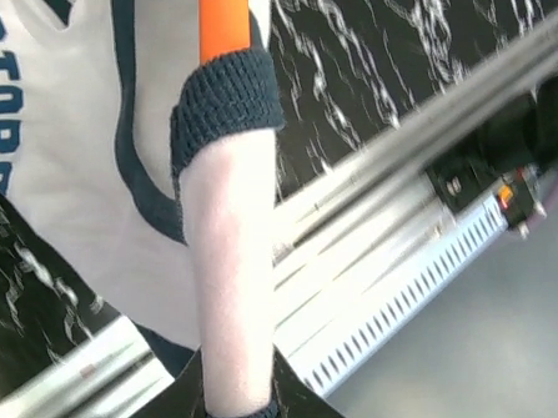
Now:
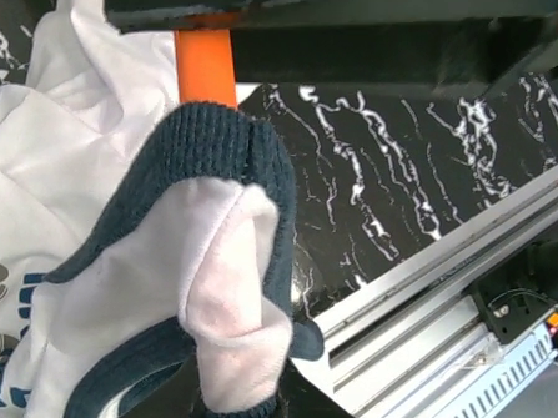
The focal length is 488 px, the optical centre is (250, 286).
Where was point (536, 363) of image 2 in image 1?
[485, 231]
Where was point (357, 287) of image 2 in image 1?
[324, 173]
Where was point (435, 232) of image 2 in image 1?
[393, 118]
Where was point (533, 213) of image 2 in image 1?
[486, 94]
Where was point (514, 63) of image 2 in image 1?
moved
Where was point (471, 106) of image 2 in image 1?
out of view
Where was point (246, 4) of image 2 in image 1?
moved
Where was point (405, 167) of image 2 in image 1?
[363, 58]
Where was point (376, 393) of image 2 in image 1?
[345, 264]
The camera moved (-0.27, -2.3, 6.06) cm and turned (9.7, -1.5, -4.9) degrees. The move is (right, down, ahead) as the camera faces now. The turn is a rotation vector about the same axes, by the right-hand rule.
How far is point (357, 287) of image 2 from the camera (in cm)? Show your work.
In image 1: (324, 173)
Lens distortion: small
Without the rotation = (324, 173) rotated by (-9.7, 1.5, 4.9) degrees = (341, 264)
Disparity in y = 264 − 287 = -23 px
Pixels from centre = 264 − 286 = -22 px
Depth = (focal length × move down − pixels from centre × move ahead) ÷ disparity = (488 × (-2.3) − (-22) × 6.06) ÷ (-23) = (-1122.4 − (-133.32)) ÷ (-23) = -989.08 ÷ (-23) = 43.0 cm
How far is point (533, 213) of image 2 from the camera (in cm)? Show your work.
In image 1: (486, 94)
Lens distortion: small
Without the rotation = (486, 94) rotated by (-9.7, 1.5, 4.9) degrees = (502, 203)
Disparity in x = 502 − 533 = -31 px
Pixels from centre = 502 − 250 = 252 px
Depth = (focal length × move right − pixels from centre × move ahead) ÷ disparity = (488 × (-0.27) − 252 × 6.06) ÷ (-31) = (-131.76 − 1527.12) ÷ (-31) = -1658.88 ÷ (-31) = 53.5 cm
